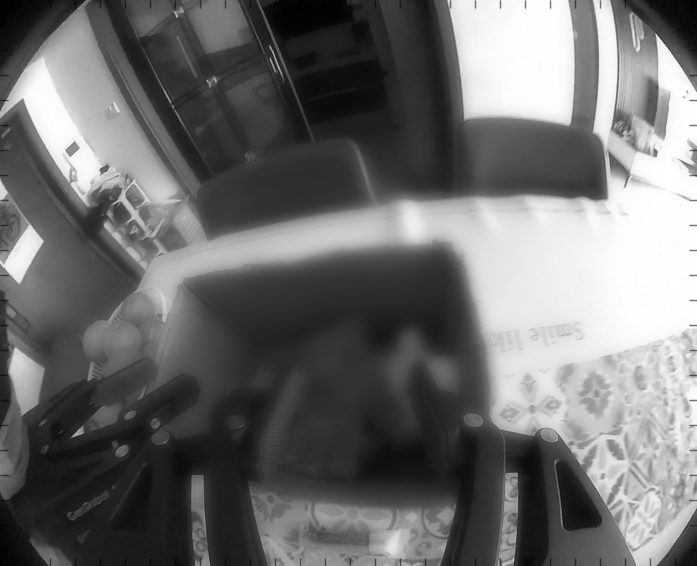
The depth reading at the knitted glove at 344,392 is 183mm.
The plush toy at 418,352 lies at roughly 217mm from the camera.
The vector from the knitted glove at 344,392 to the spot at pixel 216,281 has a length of 140mm.
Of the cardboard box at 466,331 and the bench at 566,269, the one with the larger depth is the bench.
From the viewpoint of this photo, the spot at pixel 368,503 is 96mm away.
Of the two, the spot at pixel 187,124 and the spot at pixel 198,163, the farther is the spot at pixel 198,163.
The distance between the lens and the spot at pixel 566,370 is 220mm.
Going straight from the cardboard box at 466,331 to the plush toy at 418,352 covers 75mm.
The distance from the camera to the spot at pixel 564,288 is 271mm.
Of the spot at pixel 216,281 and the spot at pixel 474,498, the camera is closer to the spot at pixel 474,498.
